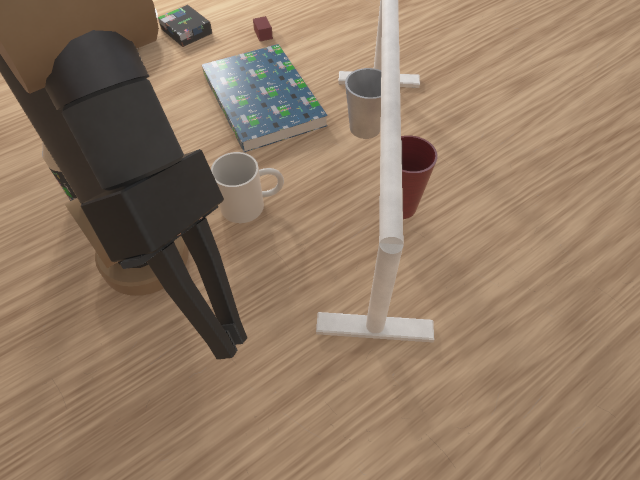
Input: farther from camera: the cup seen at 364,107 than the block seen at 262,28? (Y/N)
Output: N
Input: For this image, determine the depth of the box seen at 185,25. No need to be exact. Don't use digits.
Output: one hundred seven centimetres
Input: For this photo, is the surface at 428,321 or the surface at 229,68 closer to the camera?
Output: the surface at 428,321
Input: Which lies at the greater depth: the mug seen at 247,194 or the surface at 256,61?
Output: the surface at 256,61
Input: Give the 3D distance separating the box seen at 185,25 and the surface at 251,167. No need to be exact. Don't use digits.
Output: forty-eight centimetres
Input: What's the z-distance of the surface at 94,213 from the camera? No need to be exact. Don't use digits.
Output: thirty-eight centimetres
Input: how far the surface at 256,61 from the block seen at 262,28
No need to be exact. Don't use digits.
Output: eleven centimetres
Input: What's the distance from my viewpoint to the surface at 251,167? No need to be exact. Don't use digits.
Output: seventy-nine centimetres
